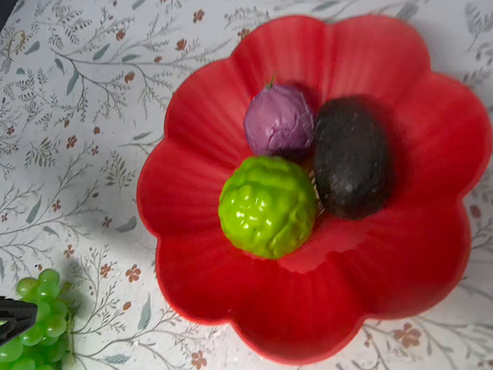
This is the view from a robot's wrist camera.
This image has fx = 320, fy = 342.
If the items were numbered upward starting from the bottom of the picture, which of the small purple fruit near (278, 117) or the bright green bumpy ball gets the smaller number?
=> the bright green bumpy ball
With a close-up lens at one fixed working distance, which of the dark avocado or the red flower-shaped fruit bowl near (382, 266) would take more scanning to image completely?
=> the red flower-shaped fruit bowl
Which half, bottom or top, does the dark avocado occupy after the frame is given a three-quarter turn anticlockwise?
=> bottom
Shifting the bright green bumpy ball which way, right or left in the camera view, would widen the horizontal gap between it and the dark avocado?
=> left
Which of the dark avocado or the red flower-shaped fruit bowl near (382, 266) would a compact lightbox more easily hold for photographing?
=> the dark avocado
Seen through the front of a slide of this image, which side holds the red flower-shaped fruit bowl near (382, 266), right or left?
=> right
